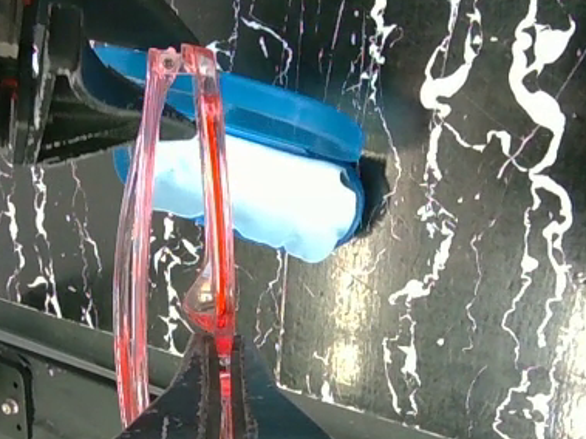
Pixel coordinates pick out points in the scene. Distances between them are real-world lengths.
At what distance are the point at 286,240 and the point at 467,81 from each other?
117 millimetres

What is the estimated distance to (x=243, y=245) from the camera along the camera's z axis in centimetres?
36.6

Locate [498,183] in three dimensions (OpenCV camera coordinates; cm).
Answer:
(9.6, -1.7, 29.6)

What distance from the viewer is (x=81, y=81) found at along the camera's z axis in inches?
7.44

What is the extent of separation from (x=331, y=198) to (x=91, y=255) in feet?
0.677

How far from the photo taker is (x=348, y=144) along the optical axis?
0.894 ft

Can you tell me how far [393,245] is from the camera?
0.324 m

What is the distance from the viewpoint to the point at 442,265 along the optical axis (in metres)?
0.314

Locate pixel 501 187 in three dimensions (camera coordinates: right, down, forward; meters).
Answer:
(0.097, -0.014, 0.296)

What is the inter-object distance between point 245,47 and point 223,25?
0.019m

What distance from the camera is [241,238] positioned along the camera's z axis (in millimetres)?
366

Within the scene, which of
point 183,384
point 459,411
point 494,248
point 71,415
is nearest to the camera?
point 183,384

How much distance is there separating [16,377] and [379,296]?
32.6 centimetres

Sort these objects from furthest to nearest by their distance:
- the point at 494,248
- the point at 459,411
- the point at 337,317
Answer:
the point at 337,317
the point at 459,411
the point at 494,248

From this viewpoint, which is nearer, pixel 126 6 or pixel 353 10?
pixel 126 6

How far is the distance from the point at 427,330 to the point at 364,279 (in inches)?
1.67

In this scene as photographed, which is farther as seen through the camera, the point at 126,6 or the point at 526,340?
the point at 526,340

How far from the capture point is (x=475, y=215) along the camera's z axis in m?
0.303

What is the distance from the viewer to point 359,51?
316mm

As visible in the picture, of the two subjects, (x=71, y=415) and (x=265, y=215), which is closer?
(x=265, y=215)

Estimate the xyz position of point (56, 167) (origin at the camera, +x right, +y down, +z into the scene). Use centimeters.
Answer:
(-17.2, -3.8, 42.9)

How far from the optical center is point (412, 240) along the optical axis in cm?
31.9

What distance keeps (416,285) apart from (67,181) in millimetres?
257
